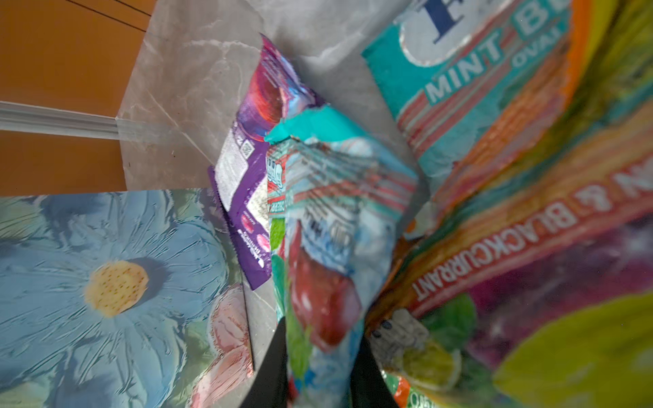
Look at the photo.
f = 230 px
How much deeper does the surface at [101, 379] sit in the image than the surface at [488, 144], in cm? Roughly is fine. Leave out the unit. 7
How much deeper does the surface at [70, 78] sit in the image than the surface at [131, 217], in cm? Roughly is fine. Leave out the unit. 29
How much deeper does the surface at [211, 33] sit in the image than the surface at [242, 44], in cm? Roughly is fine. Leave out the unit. 4
